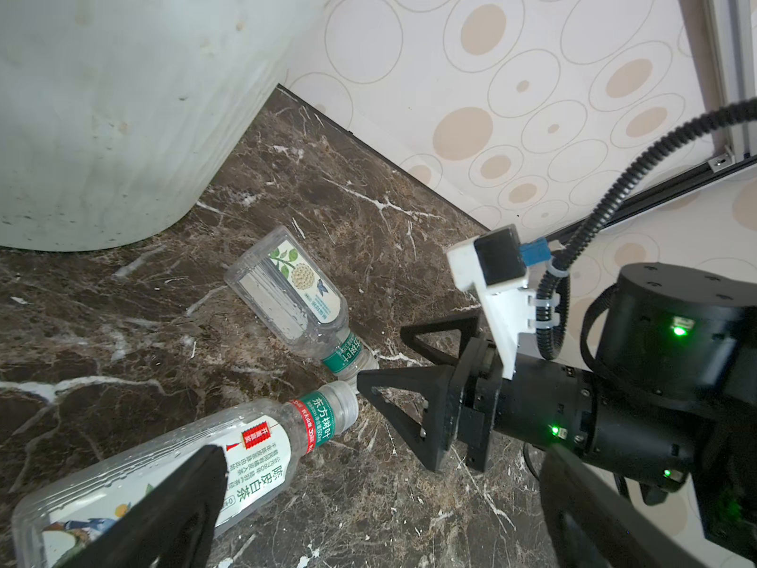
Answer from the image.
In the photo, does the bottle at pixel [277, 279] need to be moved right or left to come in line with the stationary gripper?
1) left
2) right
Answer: 2
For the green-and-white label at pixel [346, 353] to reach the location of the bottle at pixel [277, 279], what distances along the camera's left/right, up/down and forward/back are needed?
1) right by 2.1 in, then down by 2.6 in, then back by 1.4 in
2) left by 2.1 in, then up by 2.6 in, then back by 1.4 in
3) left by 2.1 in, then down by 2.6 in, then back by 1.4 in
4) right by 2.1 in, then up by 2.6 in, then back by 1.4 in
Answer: 2
